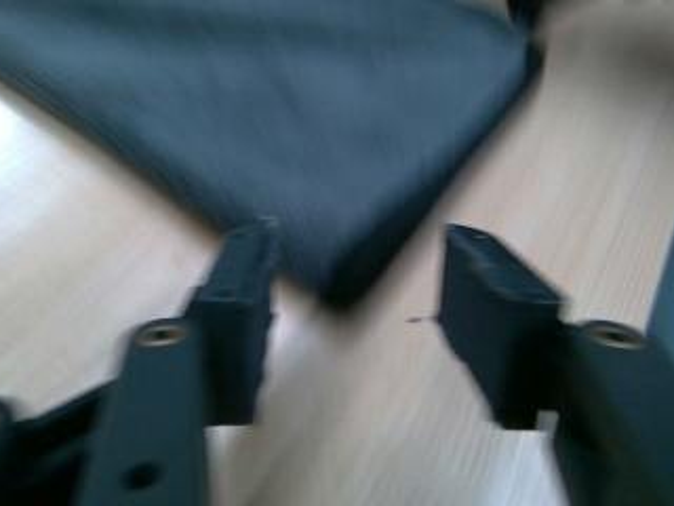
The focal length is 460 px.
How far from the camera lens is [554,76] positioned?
0.243 meters

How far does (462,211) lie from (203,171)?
9.7 centimetres

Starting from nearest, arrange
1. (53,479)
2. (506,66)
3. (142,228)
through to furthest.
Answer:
(53,479), (142,228), (506,66)

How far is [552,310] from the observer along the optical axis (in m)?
0.072

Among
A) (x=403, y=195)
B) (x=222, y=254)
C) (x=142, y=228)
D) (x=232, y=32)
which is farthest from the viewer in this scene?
(x=232, y=32)

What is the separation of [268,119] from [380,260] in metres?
0.072

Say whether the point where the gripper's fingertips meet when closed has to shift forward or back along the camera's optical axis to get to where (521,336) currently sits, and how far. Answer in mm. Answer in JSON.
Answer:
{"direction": "back", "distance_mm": 41}

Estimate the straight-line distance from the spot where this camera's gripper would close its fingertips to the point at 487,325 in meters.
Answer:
0.041

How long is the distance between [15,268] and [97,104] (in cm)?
7.1

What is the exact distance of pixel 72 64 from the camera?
0.573ft

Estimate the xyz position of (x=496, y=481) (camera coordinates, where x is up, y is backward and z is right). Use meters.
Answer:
(-0.061, -0.123, 0.042)

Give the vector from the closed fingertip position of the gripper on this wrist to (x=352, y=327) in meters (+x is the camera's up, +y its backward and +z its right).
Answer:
(-0.015, -0.026, 0.001)

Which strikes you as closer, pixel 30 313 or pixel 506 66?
pixel 30 313

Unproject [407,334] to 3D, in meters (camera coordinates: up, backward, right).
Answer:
(-0.025, -0.143, 0.021)

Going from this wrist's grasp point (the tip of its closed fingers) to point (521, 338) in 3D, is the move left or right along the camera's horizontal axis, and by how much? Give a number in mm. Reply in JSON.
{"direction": "right", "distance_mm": 25}

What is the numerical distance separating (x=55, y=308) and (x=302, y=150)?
9.7 cm

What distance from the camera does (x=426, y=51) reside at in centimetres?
22.2

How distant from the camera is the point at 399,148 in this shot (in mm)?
182

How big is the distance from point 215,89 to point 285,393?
0.124 m

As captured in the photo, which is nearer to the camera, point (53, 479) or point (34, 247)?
point (53, 479)

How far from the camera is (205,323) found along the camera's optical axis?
7.0 cm

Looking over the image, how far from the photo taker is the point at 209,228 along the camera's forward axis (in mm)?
149

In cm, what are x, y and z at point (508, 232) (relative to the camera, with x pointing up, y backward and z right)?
(0.8, -17.6, 6.4)

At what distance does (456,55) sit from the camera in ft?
0.736

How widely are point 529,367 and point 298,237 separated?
0.088 meters

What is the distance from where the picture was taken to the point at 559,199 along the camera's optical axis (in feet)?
0.629

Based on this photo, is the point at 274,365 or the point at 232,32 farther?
the point at 232,32
